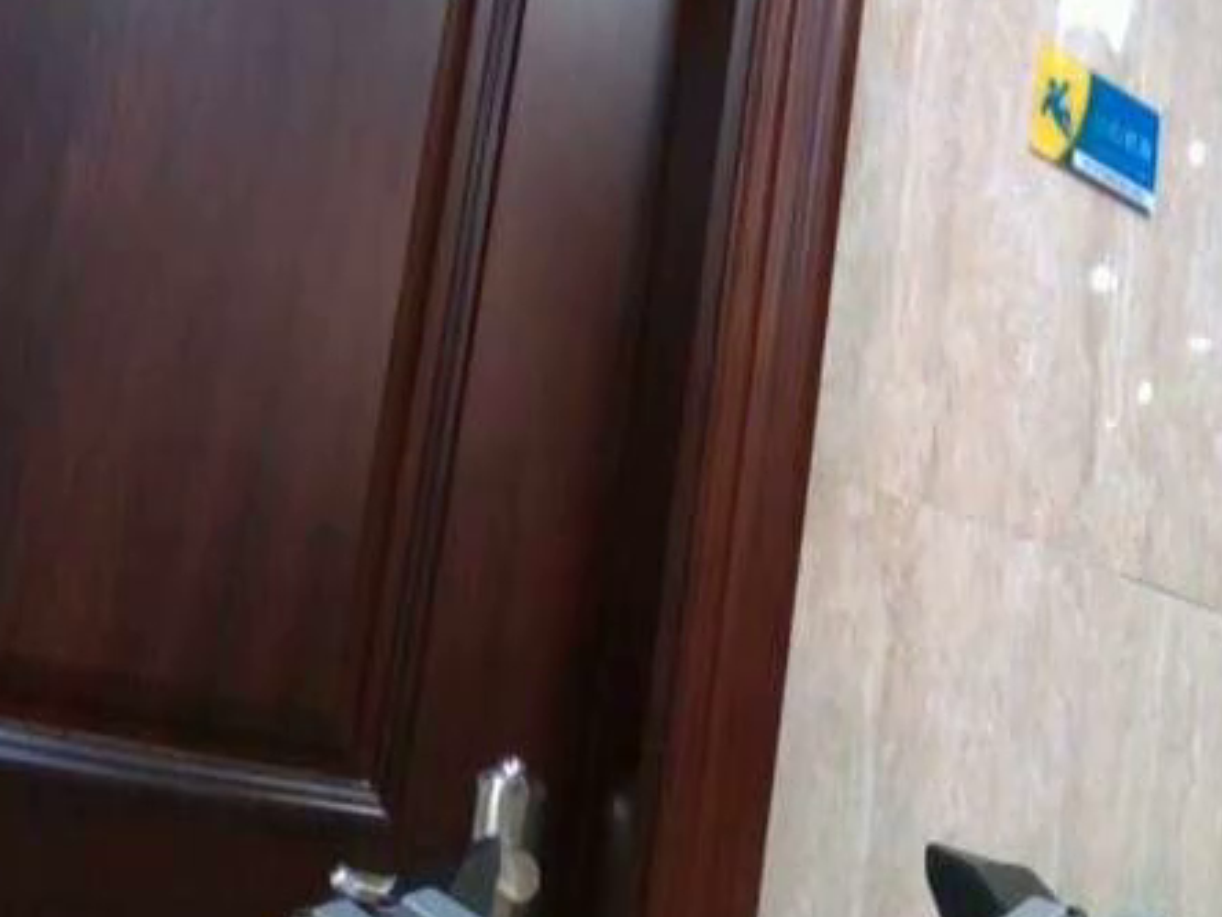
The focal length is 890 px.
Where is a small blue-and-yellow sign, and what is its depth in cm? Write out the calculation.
Pixel: (1094, 130)
Endpoints: (1076, 168), (1119, 88)
Span in the image = √((1119 - 1076)² + (168 - 88)²) = 91 px
Real span ≈ 6.5 cm
Distance = focal length × real span / span in the image = 890 × 6.5 / 91 = 63.6 cm
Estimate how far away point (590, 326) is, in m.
0.60
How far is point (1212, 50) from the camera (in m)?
0.70
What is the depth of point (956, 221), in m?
0.60
